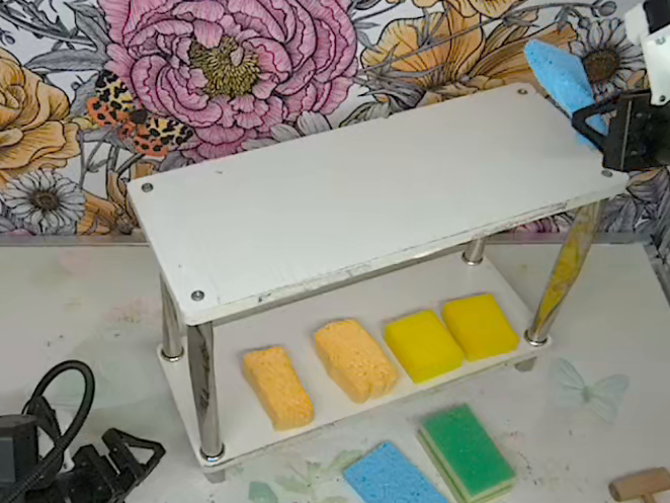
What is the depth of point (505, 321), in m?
1.048
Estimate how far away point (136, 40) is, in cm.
102.1
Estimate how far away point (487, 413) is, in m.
1.041
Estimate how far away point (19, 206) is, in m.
1.243
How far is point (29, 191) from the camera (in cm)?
121.9
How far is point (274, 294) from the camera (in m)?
0.717
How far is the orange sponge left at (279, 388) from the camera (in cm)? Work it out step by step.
True span ≈ 12.3 cm
Edges: (256, 346), (302, 429)
Apparent span = sqrt((302 - 256)^2 + (429 - 346)^2) = 95 px
Focal length ≈ 770 px
Distance = focal length * true span / apparent span = 770 * 12.3 / 95 = 99.7 cm
